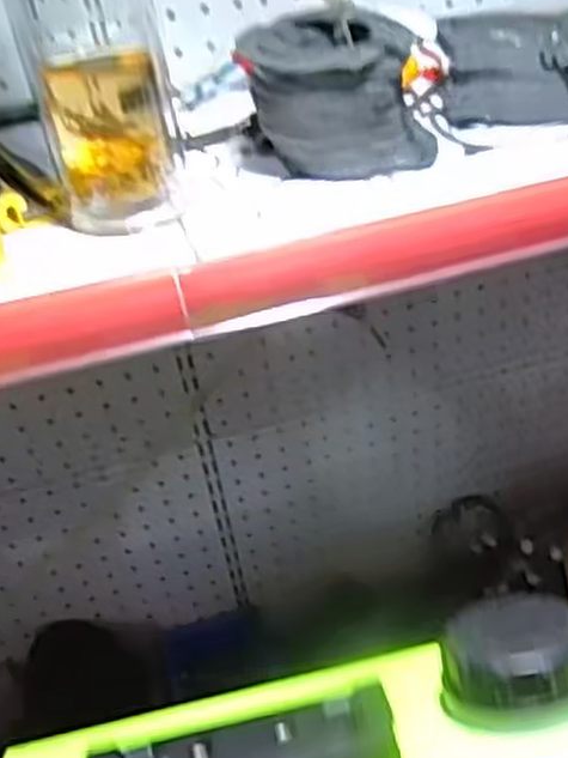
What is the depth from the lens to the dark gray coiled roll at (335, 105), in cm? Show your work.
Edge pixels: (234, 45), (413, 45)
True size across the view ≈ 10.1 cm
Size in the image = 413 − 234 = 179 px
Focal length ≈ 910 px
Distance from the camera = focal length × true size ÷ size in the image = 910 × 10.1 ÷ 179 = 51.3 cm
